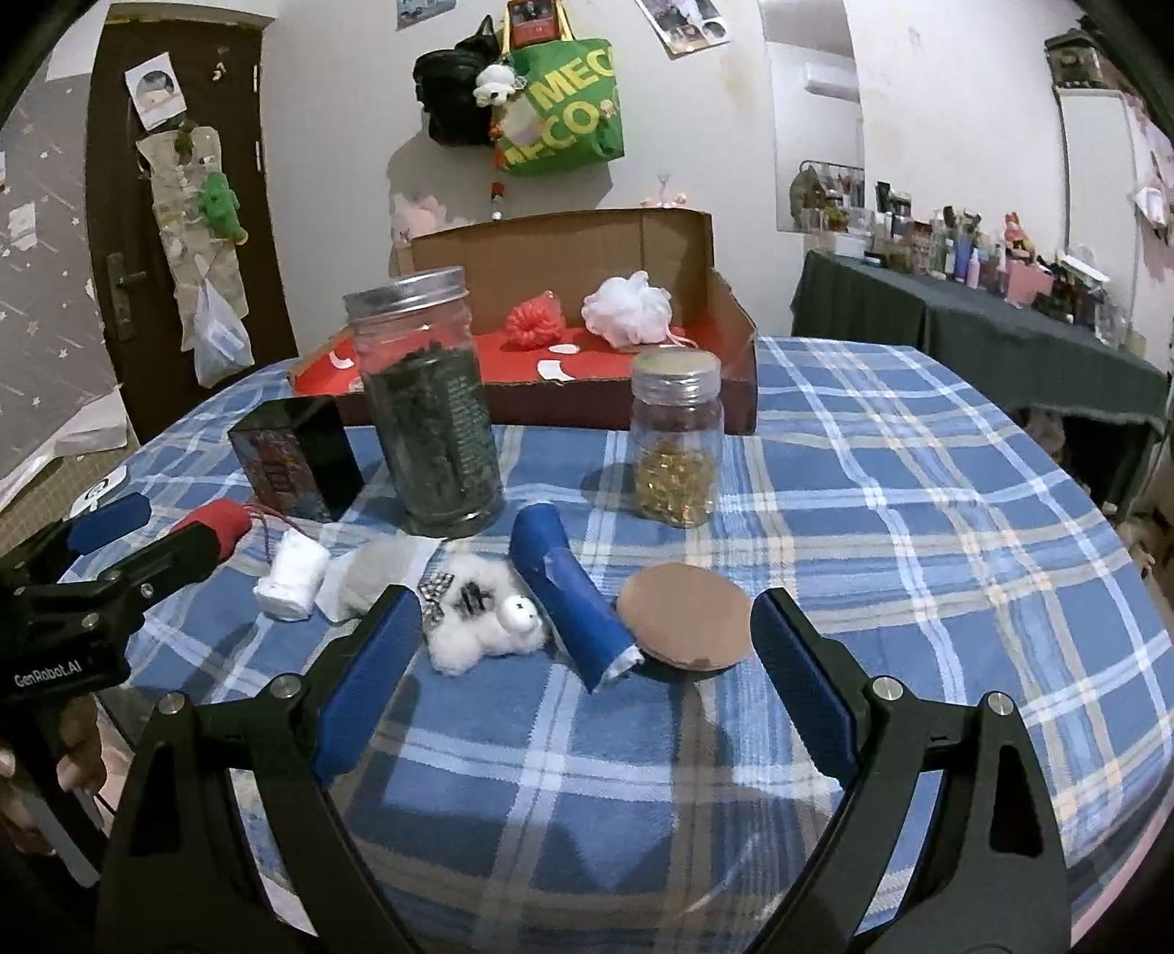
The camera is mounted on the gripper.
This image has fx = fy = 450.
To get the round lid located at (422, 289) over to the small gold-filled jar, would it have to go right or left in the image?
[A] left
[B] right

B

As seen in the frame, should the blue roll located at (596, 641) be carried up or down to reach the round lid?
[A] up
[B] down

A

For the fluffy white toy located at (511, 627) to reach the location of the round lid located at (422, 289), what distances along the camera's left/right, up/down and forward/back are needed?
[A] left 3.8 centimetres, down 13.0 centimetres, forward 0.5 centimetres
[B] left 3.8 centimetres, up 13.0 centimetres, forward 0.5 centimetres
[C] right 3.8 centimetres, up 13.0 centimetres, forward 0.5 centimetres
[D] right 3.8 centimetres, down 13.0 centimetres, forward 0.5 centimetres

B

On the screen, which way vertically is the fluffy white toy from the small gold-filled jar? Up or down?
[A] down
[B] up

A

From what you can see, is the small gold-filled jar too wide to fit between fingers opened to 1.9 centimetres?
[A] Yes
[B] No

A

